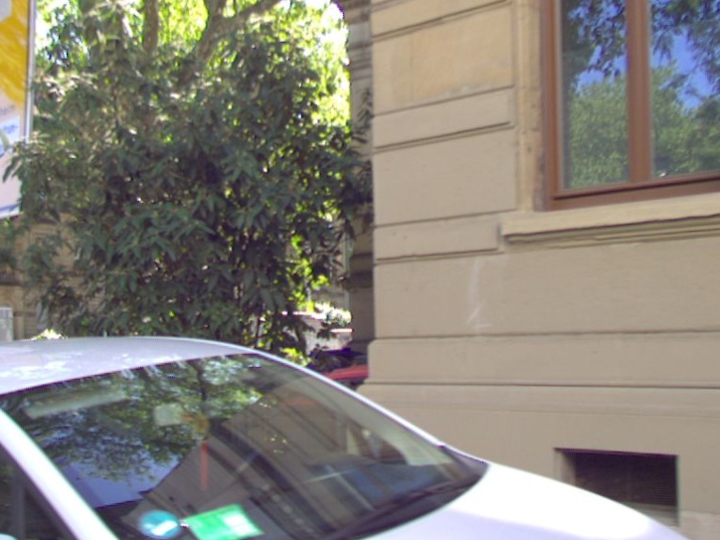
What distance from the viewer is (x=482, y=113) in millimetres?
5823

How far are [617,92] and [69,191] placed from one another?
413 cm

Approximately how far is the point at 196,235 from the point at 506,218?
7.21ft

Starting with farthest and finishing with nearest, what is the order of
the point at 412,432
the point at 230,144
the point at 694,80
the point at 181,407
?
the point at 230,144
the point at 694,80
the point at 412,432
the point at 181,407

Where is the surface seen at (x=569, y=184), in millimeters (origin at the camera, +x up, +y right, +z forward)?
(452, 1137, 5726)

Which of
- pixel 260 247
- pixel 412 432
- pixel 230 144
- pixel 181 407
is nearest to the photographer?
pixel 181 407

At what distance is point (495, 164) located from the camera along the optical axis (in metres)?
5.78

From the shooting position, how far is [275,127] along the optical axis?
765 centimetres

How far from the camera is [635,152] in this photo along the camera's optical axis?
556 centimetres

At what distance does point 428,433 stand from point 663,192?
9.55 feet

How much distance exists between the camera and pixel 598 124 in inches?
228

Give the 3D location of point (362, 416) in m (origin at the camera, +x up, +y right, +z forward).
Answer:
(-0.45, 0.00, 3.14)

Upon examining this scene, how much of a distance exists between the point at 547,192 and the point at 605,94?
1.97 feet

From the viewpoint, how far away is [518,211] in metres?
5.65

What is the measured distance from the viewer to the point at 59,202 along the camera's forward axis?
7.36 meters

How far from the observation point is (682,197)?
5064mm

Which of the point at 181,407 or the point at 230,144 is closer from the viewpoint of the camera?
the point at 181,407

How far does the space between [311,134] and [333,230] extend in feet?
2.51

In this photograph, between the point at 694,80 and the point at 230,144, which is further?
the point at 230,144

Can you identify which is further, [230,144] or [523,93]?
[230,144]

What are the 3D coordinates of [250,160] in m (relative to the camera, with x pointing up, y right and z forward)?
(0.73, -0.78, 6.88)

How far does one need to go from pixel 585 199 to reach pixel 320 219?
258cm

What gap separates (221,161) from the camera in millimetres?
7109
